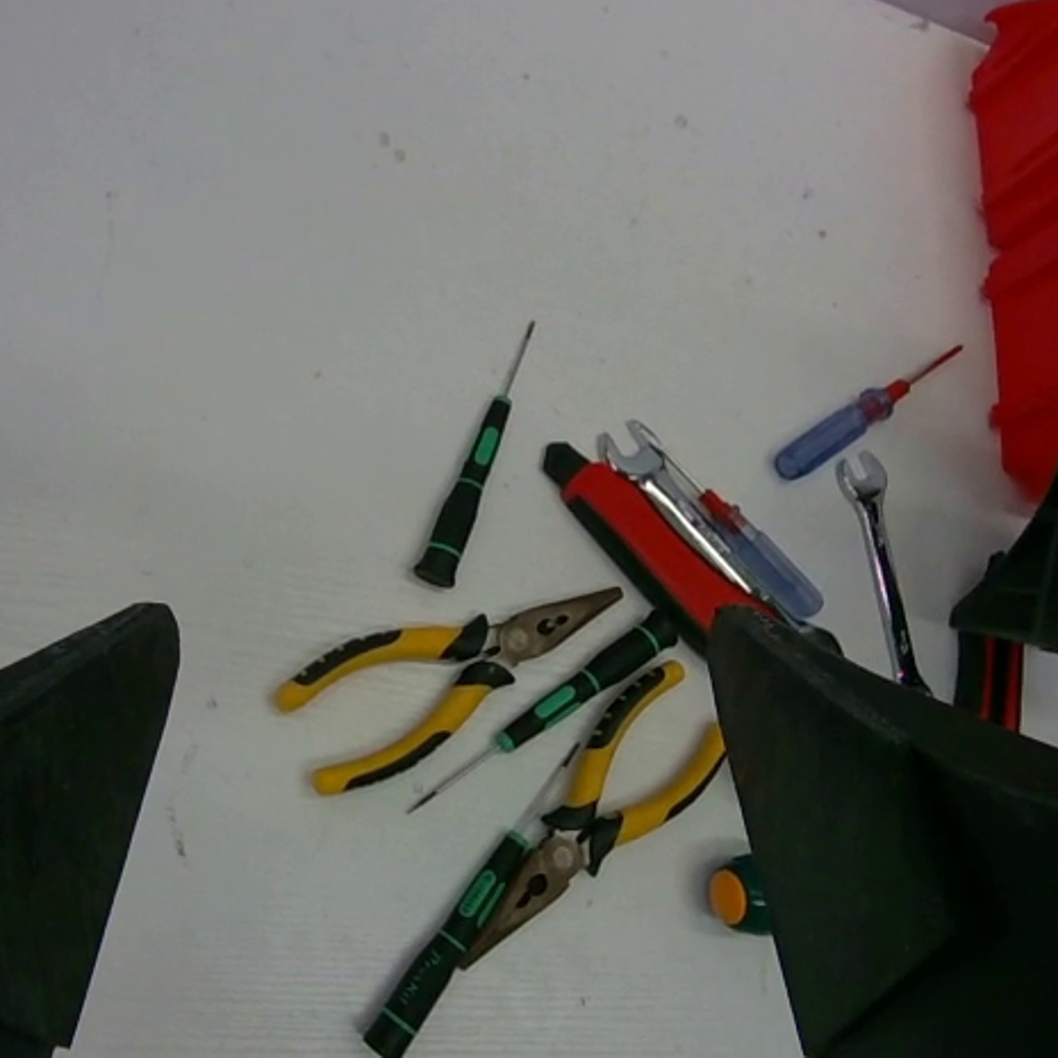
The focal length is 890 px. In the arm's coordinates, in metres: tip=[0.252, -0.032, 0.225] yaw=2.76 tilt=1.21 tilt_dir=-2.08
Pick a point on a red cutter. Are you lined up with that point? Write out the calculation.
Red cutter: at (651, 547)
Going straight down, the gripper lands at: (284, 728)
Offset right in the image ≈ 0.163 m
Offset up in the image ≈ 0.085 m
Image right, in the arm's axes = (cos(yaw), sin(yaw)) = (cos(2.76), sin(2.76)) = (-0.928, 0.372)
Image up, in the arm's axes = (-sin(yaw), cos(yaw)) = (-0.372, -0.928)
Move = offset right × image right + offset up × image up = 0.163 × (-0.928, 0.372) + 0.085 × (-0.372, -0.928) = (-0.183, -0.018) m
Goal = tip + move = (0.252, -0.032) + (-0.183, -0.018) = (0.069, -0.050) m
Length of the move = √((-0.183)² + (-0.018)²) = 0.184 m
Lined up (within 0.02 m)? 0.184 ≥ 0.02, so no
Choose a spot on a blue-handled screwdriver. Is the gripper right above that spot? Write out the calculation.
Blue-handled screwdriver: at (845, 428)
Going straight down, the gripper lands at: (284, 728)
Offset right in the image ≈ 0.286 m
Offset up in the image ≈ 0.162 m
Image right, in the arm's axes = (cos(yaw), sin(yaw)) = (cos(2.76), sin(2.76)) = (-0.928, 0.372)
Image up, in the arm's axes = (-sin(yaw), cos(yaw)) = (-0.372, -0.928)
Move = offset right × image right + offset up × image up = 0.286 × (-0.928, 0.372) + 0.162 × (-0.372, -0.928) = (-0.326, -0.044) m
Goal = tip + move = (0.252, -0.032) + (-0.326, -0.044) = (-0.074, -0.076) m
Length of the move = √((-0.326)² + (-0.044)²) = 0.329 m
Lined up (within 0.02 m)? 0.329 ≥ 0.02, so no
